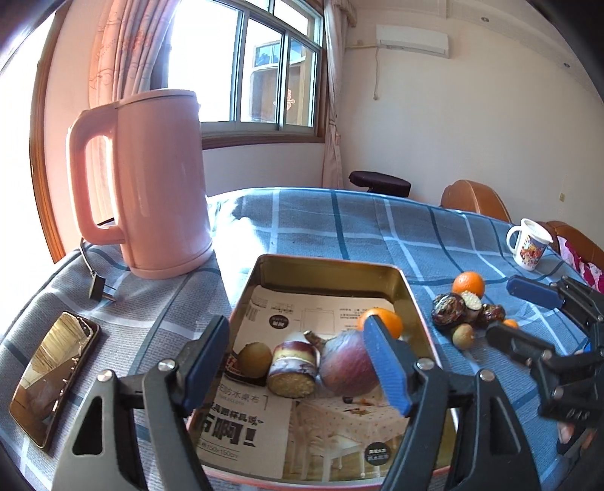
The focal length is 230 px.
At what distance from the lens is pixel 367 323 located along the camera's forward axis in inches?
4.35

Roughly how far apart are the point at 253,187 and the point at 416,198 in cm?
180.1

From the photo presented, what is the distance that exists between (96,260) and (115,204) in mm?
102

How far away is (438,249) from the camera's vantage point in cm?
36.4

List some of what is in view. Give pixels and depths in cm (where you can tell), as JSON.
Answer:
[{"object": "phone", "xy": [52, 374]}, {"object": "blue checked cloth", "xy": [340, 223], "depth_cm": 37.7}, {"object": "shallow metal tin", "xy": [328, 264], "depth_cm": 23.3}, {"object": "small brown fruit", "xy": [256, 354], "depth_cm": 15.1}, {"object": "orange", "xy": [393, 323], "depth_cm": 17.9}, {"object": "cut purple-skinned chunk", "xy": [292, 368], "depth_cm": 13.7}]

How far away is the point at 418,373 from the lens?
0.07 meters

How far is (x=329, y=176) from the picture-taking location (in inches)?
92.29

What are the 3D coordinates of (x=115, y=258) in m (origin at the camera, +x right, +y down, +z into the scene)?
(-0.270, 0.000, 0.269)

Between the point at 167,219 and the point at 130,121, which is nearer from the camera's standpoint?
the point at 130,121

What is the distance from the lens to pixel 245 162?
4.430 feet

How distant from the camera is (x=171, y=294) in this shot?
0.23 meters

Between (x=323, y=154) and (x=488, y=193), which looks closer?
(x=488, y=193)

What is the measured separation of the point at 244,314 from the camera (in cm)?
20.1

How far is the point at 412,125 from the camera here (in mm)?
1913

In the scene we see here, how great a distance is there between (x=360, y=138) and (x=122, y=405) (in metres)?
2.72

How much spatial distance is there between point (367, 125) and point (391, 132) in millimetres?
284

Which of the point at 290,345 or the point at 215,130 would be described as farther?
the point at 215,130

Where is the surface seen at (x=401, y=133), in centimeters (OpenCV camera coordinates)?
(113.7, -133.5, 201.6)
